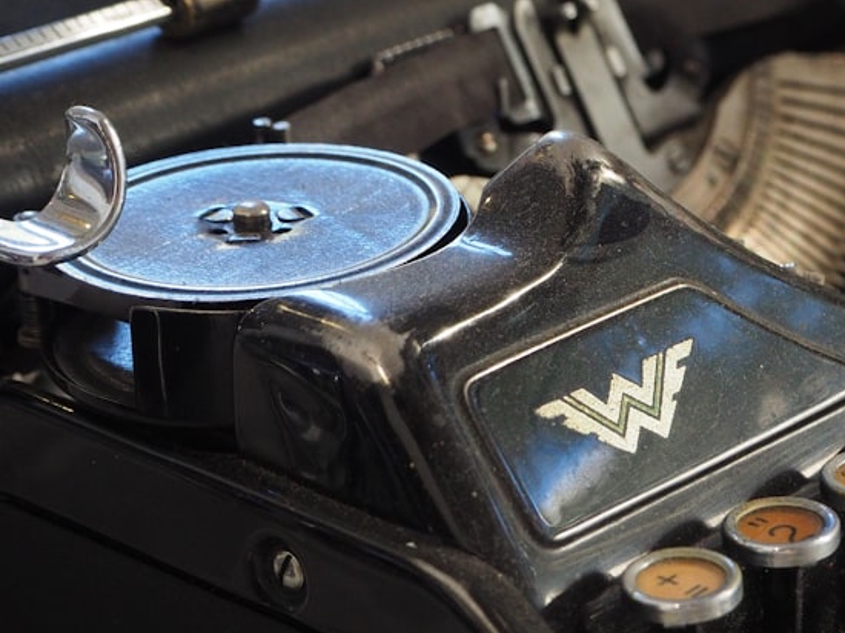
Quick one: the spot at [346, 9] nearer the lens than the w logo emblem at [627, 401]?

Nope.

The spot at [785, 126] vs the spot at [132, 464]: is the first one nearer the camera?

Nope.

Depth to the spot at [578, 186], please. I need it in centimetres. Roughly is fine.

About 41 centimeters.

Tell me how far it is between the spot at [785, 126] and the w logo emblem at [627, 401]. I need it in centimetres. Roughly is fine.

About 14 centimeters.

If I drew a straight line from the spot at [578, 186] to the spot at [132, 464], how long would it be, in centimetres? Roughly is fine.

About 6 centimeters.

